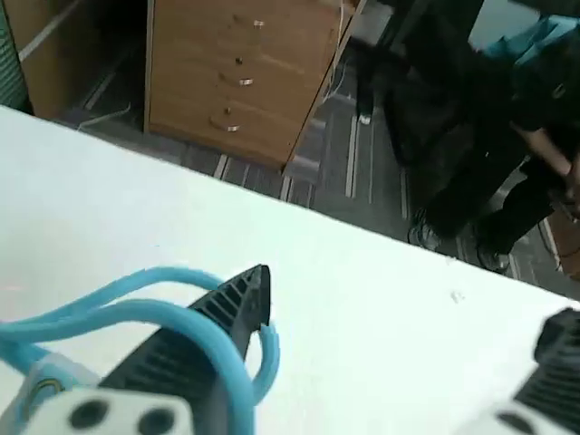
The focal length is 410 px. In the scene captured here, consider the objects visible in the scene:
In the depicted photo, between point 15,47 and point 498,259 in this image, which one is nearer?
point 15,47

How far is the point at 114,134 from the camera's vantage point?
5.760 ft

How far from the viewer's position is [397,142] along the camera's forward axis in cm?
230.9

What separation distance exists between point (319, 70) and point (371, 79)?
4.336 ft

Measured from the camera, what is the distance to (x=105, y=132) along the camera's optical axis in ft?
5.730

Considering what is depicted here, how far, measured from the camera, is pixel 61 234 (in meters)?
0.461

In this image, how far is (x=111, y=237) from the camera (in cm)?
47.7

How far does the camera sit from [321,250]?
1.819 feet

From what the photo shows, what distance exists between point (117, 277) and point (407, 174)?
1.940 metres

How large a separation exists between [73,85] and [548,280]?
2.399 metres

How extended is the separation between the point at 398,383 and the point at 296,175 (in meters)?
1.520

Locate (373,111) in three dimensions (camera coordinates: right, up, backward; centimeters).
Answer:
(45.7, 65.2, -249.1)

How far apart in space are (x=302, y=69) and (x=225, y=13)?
1.051 feet

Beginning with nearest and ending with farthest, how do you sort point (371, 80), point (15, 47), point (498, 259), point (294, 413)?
1. point (294, 413)
2. point (15, 47)
3. point (498, 259)
4. point (371, 80)

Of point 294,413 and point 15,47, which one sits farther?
point 15,47

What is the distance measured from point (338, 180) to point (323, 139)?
0.292m

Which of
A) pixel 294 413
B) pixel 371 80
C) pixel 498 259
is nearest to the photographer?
pixel 294 413

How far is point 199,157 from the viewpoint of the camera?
1.828m

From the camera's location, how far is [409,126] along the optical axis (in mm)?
2423

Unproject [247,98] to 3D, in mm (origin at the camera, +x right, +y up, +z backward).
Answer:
(-202, 475, -1624)

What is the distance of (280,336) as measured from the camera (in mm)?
465

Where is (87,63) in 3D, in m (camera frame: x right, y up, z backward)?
(-0.973, 0.710, -1.889)

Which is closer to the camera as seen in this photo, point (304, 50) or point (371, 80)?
point (304, 50)
